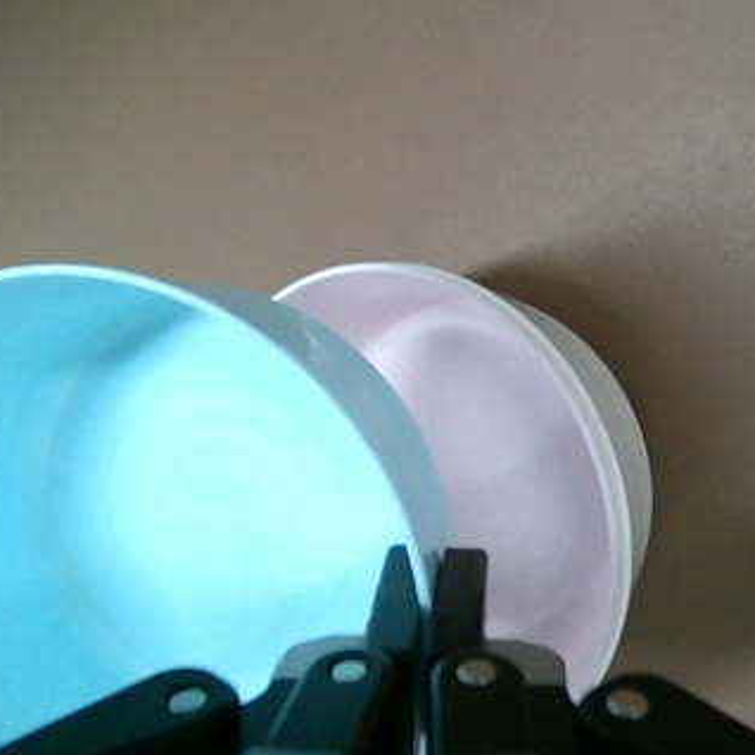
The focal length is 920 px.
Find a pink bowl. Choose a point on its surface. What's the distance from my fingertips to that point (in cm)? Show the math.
Where the fingertips would meet: pixel (441, 604), depth ≈ 16.4 cm
Pink bowl: pixel (497, 411), depth ≈ 25.3 cm
Forward = object depth - fingertip depth = 25.3 - 16.4 = 8.9 cm
Right of the fingertips ≈ 0.9 cm
Down from the fingertips ≈ -2.1 cm
Straight-line distance = √(forward² + right² + down²) = √(8.9² + 0.9² + (-2.1)²) = 9.2 cm
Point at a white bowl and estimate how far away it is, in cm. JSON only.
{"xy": [618, 435], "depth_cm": 22.0}
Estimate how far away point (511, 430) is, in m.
0.252
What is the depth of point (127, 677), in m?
0.198
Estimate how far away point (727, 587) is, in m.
0.226
